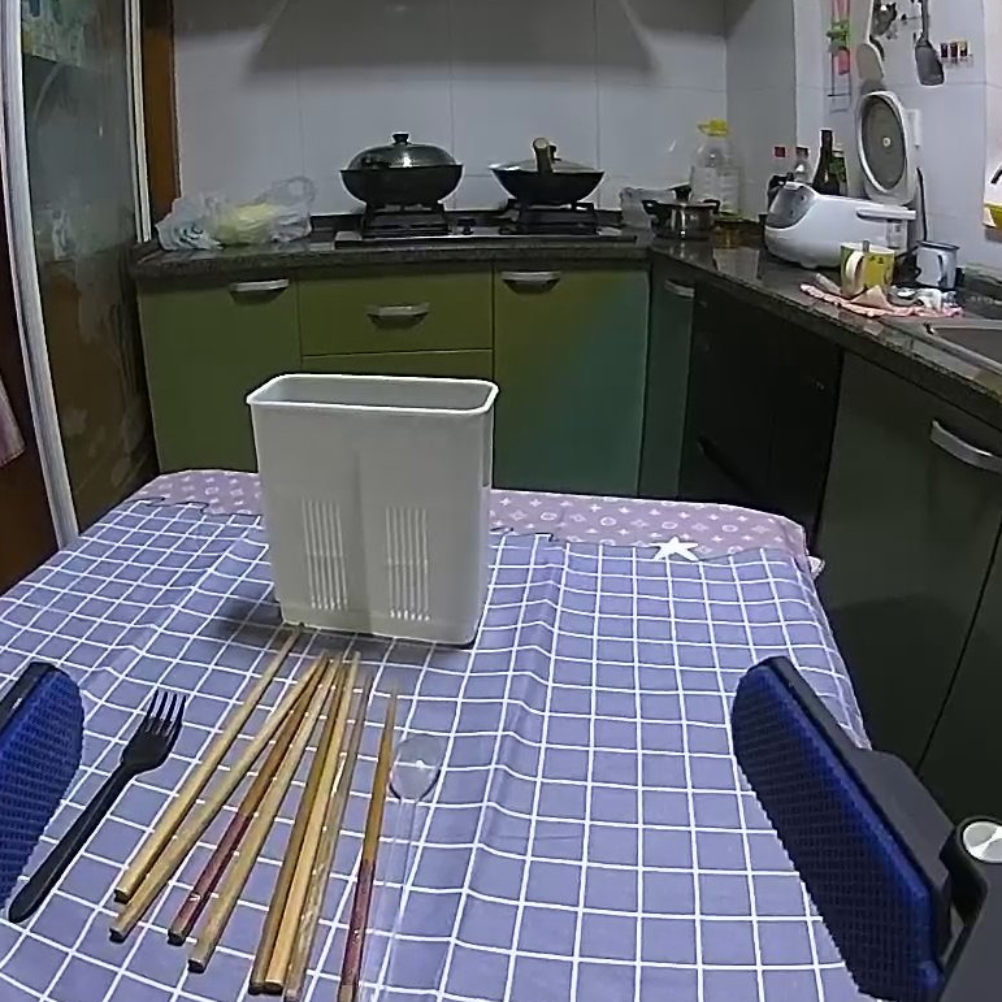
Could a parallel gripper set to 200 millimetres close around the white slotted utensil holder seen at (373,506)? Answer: yes
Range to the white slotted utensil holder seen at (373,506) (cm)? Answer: about 47.4 centimetres
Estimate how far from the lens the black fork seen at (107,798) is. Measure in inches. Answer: about 14.5 inches
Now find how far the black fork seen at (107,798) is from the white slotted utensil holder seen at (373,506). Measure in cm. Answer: about 22.6 centimetres
